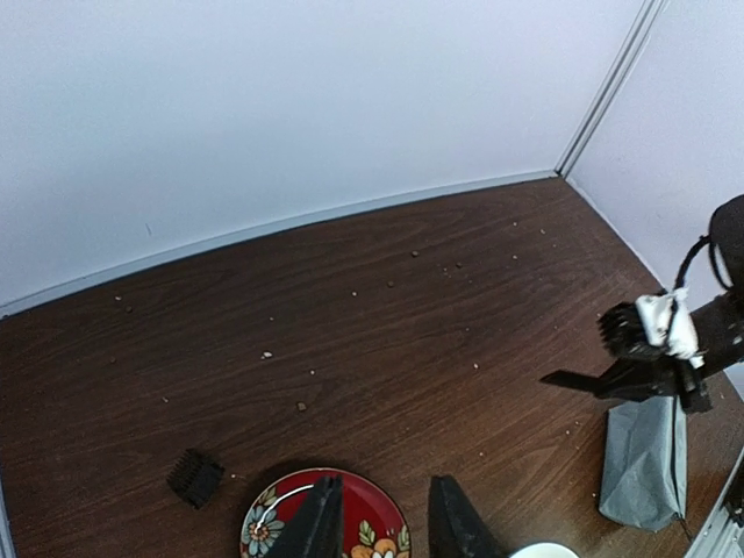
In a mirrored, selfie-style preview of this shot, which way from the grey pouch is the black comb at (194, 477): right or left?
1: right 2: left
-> 1
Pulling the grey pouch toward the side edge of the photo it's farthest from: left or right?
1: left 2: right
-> 1
